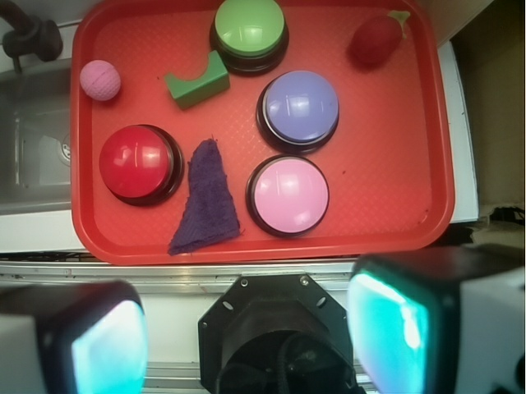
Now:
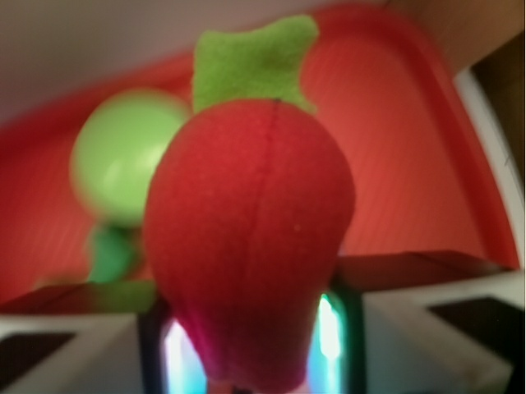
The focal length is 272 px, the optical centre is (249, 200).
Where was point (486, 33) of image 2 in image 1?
[456, 14]
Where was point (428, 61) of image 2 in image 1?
[424, 29]
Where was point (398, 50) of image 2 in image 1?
[410, 20]
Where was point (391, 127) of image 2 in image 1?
[391, 59]
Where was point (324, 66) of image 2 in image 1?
[364, 13]
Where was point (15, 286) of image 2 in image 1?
[145, 69]
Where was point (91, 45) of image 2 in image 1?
out of view
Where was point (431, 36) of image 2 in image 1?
[430, 15]
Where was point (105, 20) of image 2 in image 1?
out of view
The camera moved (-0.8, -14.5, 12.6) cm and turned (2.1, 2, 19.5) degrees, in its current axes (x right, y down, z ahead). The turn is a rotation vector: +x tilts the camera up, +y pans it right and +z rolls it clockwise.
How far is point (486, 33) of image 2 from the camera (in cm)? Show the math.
In image 1: (456, 14)
Lens distortion: too large to triangulate
Depth by eye ≈ 13.8 cm
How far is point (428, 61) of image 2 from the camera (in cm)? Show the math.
In image 1: (424, 29)
Lens distortion: too large to triangulate
Depth by eye ≈ 17.5 cm
